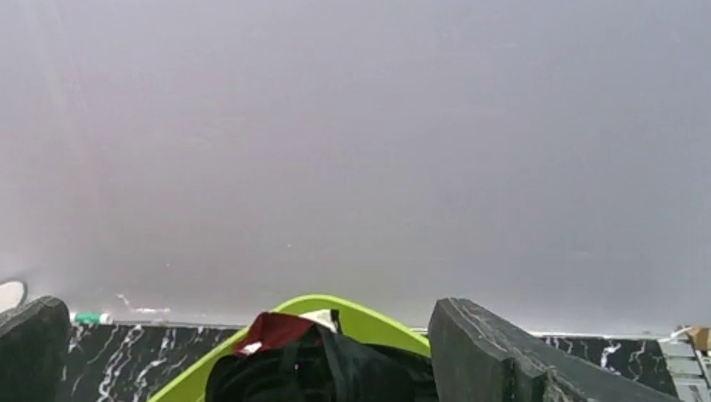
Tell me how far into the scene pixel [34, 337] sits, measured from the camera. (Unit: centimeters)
Estimated at 11.7 cm.
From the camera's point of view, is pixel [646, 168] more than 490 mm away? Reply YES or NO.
YES
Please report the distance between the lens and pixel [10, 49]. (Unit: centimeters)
About 74.2 cm.
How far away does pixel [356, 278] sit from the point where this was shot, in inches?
Roughly 33.5 in.
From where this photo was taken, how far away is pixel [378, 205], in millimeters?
789 mm.
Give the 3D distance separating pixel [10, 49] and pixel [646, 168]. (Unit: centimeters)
They're about 76.7 cm apart.
